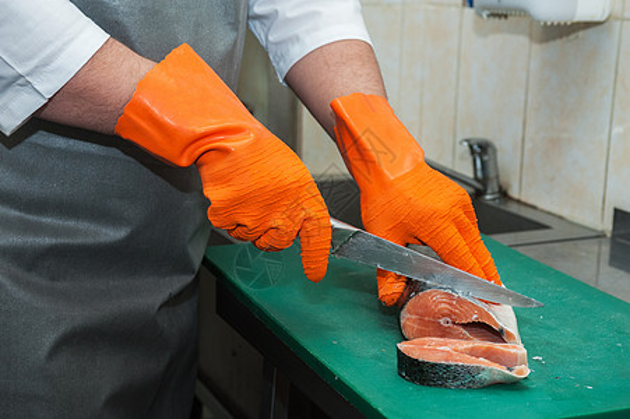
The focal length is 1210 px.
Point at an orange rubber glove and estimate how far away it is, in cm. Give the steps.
Position in the image: (228, 157)
Endpoints: (147, 76), (326, 268)
Size in pixels = √((326 − 147)² + (268 − 76)²) = 262 px
Physical size ≈ 25.7 cm
Distance from the camera = focal length × physical size ÷ size in pixels = 1210 × 25.7 ÷ 262 = 118.7 cm
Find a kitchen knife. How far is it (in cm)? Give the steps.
Position in the image: (418, 266)
Endpoints: (334, 235), (541, 305)
Size in pixels = √((541 − 334)² + (305 − 235)²) = 219 px
Physical size ≈ 22.5 cm
Distance from the camera = focal length × physical size ÷ size in pixels = 1210 × 22.5 ÷ 219 = 124.3 cm
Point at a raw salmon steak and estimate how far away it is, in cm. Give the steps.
Position in the image: (458, 341)
Endpoints: (401, 323), (525, 361)
Size in pixels = √((525 − 401)² + (361 − 323)²) = 130 px
Physical size ≈ 12.9 cm
Distance from the camera = focal length × physical size ÷ size in pixels = 1210 × 12.9 ÷ 130 = 120.1 cm
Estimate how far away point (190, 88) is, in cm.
117.1
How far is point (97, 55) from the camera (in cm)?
117.7
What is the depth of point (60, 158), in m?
1.277
